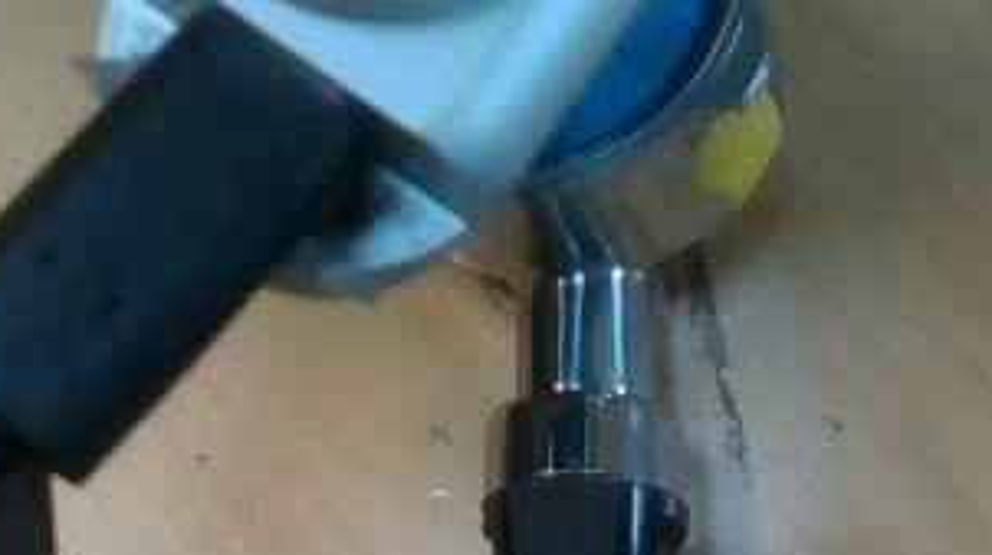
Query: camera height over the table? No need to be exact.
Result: 26 cm
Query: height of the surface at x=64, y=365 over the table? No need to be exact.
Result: 17 cm
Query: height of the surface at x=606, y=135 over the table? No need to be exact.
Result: 5 cm
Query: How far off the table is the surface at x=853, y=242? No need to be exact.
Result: 0 cm
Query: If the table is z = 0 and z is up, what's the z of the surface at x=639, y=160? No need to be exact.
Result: 4 cm
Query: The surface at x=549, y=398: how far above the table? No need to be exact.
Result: 2 cm
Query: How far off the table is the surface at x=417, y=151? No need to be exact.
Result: 16 cm
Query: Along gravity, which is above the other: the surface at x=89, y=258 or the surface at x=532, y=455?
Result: the surface at x=89, y=258
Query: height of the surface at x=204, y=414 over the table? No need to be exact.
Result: 0 cm
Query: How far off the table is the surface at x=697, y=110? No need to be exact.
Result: 4 cm
